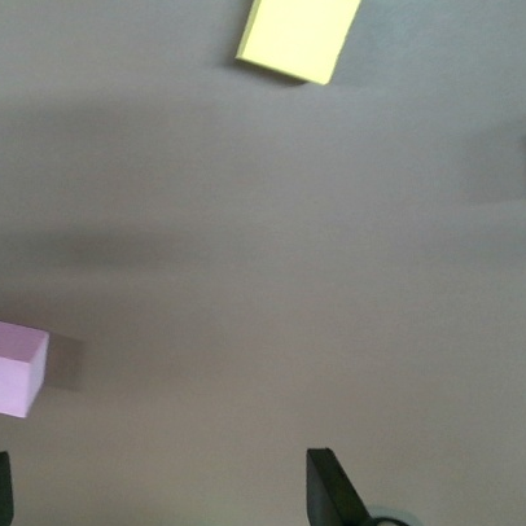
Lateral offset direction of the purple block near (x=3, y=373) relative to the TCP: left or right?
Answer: left
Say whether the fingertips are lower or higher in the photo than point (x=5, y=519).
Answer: higher
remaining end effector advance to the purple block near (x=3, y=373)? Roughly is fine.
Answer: 11 in
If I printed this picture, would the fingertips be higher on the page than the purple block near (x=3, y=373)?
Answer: no
